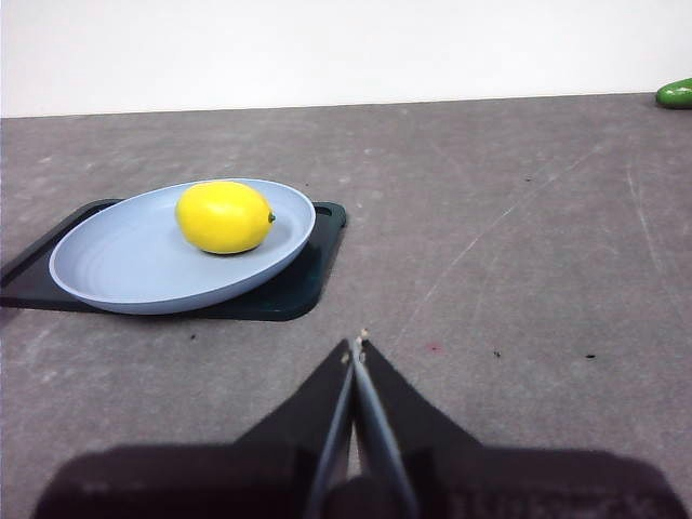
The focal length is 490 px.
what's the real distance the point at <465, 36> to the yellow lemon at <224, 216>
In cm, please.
I'd say 50.4 cm.
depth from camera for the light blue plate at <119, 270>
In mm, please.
About 383 mm from the camera.
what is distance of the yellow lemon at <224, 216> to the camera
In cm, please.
Looks like 36.0 cm.
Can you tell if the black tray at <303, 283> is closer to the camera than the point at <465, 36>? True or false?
true
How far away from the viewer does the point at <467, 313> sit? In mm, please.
Roughly 330 mm.
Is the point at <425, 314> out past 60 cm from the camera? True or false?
false
